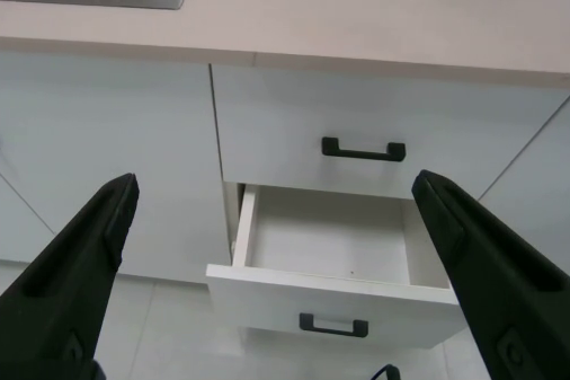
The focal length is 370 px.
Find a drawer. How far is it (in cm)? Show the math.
Pixel: (464, 124)
Edge pixels: (219, 125), (522, 146)
Span in the image = √((522 - 219)² + (146 - 125)²) = 304 px
Physical span ≈ 34.5 cm
Distance = focal length × physical span / span in the image = 370 × 34.5 / 304 = 42.0 cm
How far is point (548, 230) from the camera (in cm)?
54.5
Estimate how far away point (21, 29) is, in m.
0.335
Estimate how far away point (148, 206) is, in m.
0.557
